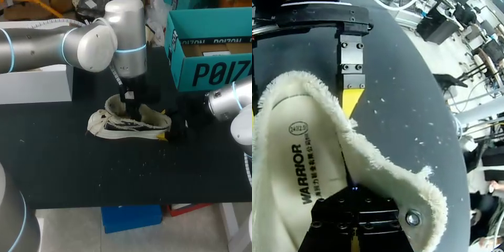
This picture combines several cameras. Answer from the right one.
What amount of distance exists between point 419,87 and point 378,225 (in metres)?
0.210

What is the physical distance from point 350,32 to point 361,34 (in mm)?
12

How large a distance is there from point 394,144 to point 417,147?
39mm

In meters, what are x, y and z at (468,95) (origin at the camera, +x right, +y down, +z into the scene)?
(1.584, -0.547, 1.999)

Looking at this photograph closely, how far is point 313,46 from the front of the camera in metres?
0.156

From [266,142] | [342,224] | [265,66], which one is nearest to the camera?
[342,224]

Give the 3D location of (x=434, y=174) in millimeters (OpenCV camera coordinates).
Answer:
(88, 70, 190)

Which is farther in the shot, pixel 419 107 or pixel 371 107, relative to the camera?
pixel 419 107

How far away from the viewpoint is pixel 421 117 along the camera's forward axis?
0.667 feet

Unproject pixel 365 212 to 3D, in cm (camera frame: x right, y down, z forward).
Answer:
(-0.5, 4.7, 6.6)

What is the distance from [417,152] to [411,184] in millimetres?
123

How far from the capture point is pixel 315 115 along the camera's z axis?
109 mm

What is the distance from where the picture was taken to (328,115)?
104 mm

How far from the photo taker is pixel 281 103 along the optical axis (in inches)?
3.87

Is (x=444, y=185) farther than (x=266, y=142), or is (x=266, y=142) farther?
(x=444, y=185)

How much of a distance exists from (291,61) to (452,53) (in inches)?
121.08

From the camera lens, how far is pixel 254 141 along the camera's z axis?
0.069 meters

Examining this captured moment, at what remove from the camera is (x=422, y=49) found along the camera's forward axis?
5.501 feet

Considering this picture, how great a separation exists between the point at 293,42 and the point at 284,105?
11.7 centimetres

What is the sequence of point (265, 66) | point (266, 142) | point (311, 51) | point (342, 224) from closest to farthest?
point (342, 224) < point (266, 142) < point (265, 66) < point (311, 51)

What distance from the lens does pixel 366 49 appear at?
194 millimetres

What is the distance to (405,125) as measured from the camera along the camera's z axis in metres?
0.185

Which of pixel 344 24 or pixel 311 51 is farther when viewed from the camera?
pixel 311 51
